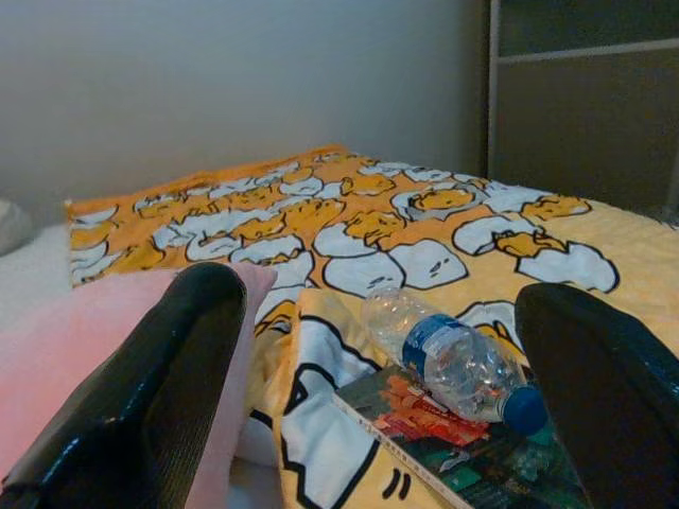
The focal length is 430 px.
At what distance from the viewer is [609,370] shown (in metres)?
0.070

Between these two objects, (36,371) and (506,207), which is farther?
(506,207)

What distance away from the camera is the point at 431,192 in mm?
876

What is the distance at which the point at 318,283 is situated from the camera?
0.607 m

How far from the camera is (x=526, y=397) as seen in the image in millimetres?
277

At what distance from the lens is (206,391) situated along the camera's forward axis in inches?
3.14

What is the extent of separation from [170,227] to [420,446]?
73.3 cm

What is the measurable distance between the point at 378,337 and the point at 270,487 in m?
0.167

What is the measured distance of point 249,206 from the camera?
96.0cm

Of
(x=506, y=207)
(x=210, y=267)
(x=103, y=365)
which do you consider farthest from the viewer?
(x=506, y=207)

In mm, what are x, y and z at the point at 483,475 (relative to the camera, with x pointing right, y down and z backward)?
(92, 145, -287)

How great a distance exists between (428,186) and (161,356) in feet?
2.916

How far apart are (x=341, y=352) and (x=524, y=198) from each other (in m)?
0.543

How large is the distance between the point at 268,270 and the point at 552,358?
355 millimetres

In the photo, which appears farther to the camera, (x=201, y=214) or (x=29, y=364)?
(x=201, y=214)

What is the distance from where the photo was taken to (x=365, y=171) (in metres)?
1.078

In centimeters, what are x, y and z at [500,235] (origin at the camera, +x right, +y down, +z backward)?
(23.5, -3.0, -65.0)

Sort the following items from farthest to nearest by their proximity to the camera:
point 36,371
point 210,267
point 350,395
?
1. point 350,395
2. point 36,371
3. point 210,267

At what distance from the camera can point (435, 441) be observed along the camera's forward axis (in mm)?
316

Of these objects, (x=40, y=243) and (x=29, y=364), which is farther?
(x=40, y=243)

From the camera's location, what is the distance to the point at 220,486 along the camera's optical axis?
0.775 ft

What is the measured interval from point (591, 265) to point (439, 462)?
37.0 centimetres

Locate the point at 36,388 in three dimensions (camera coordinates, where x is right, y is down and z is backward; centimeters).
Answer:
(-16.8, 7.3, -23.9)
